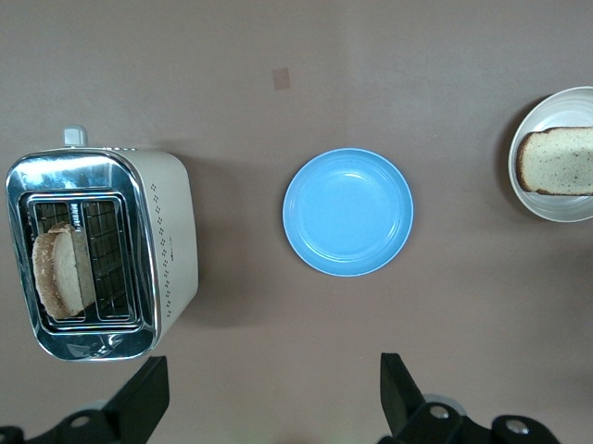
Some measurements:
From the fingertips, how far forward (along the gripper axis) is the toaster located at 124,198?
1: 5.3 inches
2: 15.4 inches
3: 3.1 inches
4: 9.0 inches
4: 9.0 inches
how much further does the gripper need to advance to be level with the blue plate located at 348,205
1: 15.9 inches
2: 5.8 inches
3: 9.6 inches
1: 15.9 inches
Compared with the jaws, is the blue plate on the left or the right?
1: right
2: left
1: right
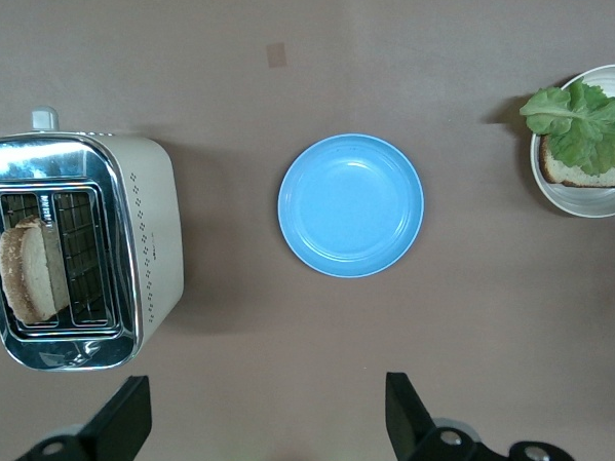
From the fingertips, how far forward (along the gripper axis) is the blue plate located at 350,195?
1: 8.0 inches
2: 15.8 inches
2: 15.8 inches
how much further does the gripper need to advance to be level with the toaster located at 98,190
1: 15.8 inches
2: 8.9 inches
2: 8.9 inches
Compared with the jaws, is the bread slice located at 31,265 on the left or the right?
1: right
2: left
2: left
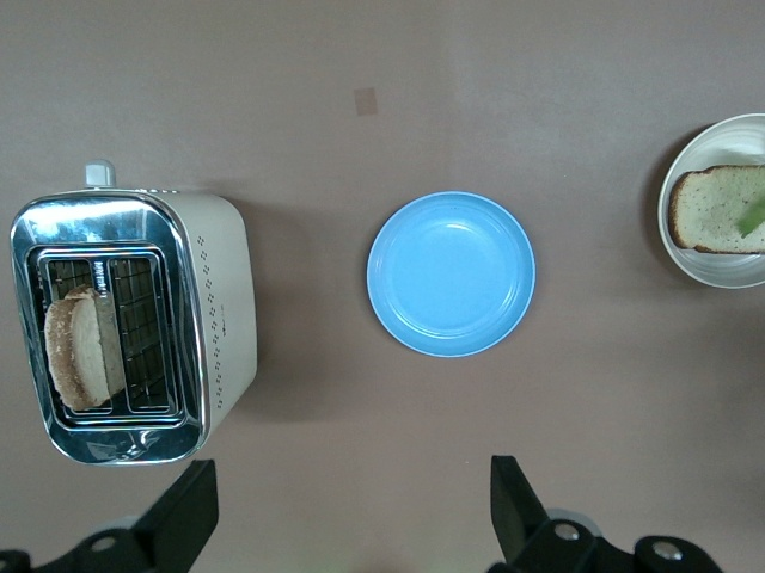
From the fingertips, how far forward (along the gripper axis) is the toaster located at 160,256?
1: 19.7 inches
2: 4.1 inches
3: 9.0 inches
3: 9.0 inches
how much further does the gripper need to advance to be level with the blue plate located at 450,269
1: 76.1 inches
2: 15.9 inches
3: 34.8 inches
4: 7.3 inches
2: 15.9 inches
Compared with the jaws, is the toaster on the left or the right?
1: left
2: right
1: left
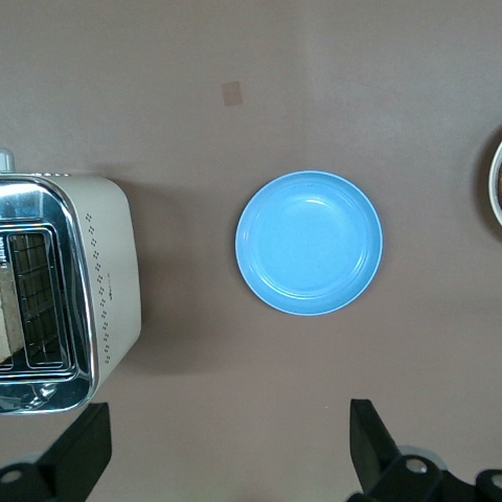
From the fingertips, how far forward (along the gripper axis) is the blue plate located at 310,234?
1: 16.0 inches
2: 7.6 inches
1: 16.0 inches
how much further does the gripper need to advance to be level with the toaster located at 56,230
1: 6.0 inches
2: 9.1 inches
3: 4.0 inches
2: 9.1 inches
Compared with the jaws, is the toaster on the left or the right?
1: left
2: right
1: left
